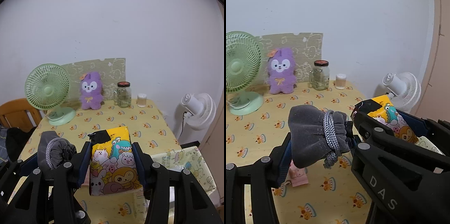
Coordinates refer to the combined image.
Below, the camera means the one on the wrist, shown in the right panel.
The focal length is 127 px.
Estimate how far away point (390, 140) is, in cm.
6.8
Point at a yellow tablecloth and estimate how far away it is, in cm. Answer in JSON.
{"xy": [255, 129], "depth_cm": 38.8}
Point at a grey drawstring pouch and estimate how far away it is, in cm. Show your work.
Location: (312, 136)
Edges: (291, 136), (352, 136)
Apparent size = 352 - 291 = 61 px
Physical size ~ 5.1 cm
Distance from the camera = focal length * physical size / apparent size = 127 * 5.1 / 61 = 10.6 cm
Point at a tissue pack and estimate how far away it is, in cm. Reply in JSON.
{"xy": [390, 117], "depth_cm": 11.9}
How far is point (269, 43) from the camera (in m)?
0.55
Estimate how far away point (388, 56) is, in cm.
78.0
